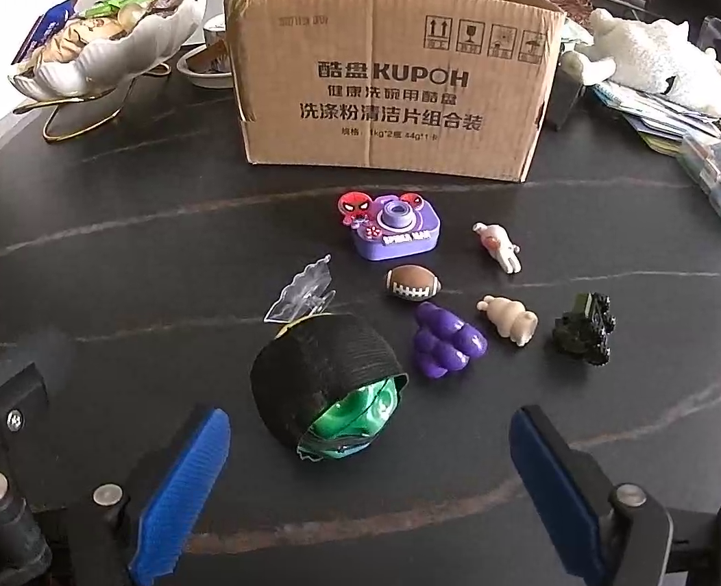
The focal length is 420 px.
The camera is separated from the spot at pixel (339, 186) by 12.7 in.
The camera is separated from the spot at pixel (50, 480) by 6.6 in.
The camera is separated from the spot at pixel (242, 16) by 9.2 in.
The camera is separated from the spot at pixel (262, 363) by 6.4 in.
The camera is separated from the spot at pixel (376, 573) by 6.0 in.
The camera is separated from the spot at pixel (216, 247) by 11.0 in.
